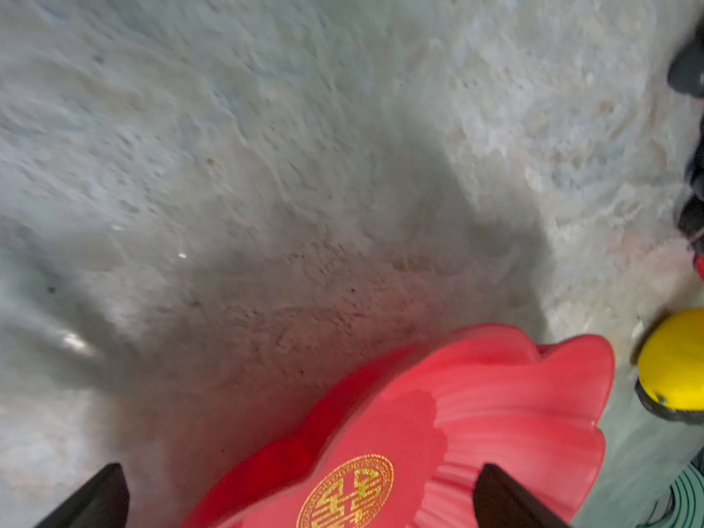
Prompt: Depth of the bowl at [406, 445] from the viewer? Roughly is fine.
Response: 17 cm.

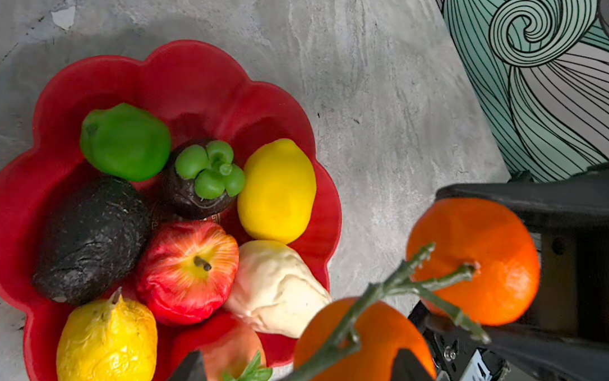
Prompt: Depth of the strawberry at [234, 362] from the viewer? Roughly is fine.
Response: 24 cm.

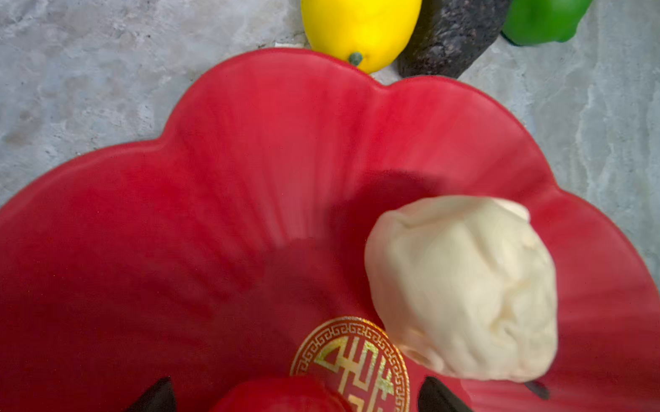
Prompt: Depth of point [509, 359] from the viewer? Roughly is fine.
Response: 9 cm.

